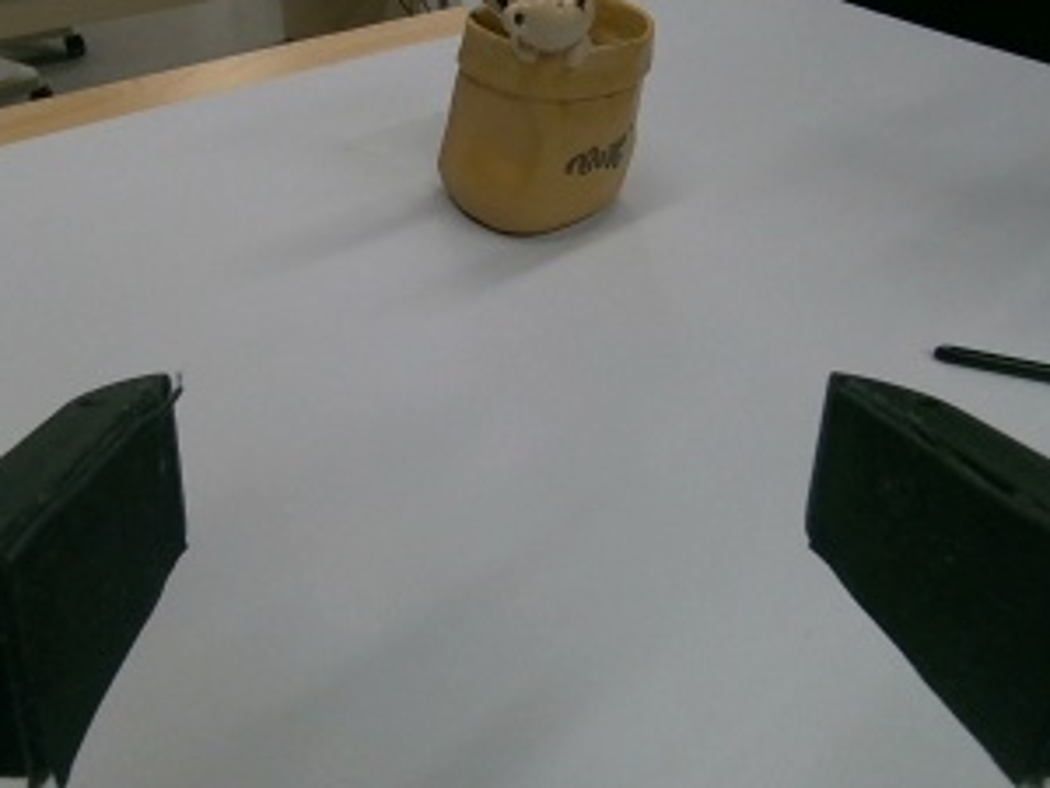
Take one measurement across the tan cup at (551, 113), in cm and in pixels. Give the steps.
Real size ≈ 7.6 cm
Endpoints: (451, 94), (633, 130)
Apparent size = √((633 − 451)² + (130 − 94)²) = 186 px
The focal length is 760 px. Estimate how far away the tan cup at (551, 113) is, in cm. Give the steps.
Depth = focal length × real size / apparent size = 760 × 7.6 / 186 = 31.1 cm
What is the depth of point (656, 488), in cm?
22.7
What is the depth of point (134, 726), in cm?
17.2
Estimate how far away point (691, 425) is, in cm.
24.6
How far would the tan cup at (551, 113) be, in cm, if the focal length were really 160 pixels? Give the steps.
Depth = focal length × real size / apparent size = 160 × 7.6 / 186 = 6.5 cm
